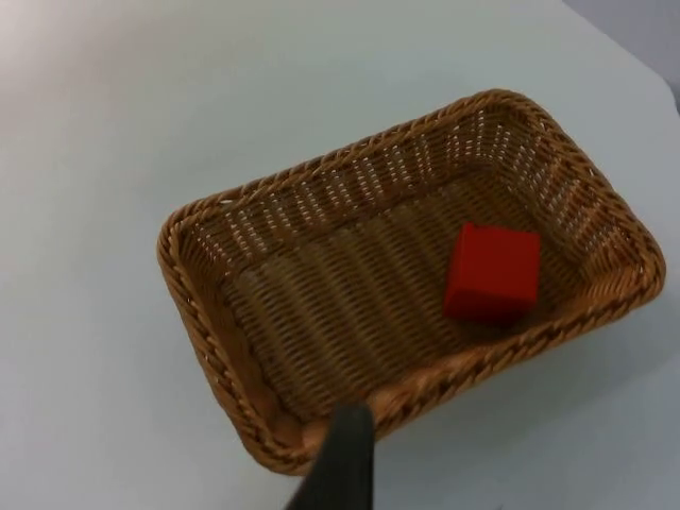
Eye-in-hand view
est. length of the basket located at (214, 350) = 29 cm.
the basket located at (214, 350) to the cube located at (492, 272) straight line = 18 cm.
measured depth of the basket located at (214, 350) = 38 cm.
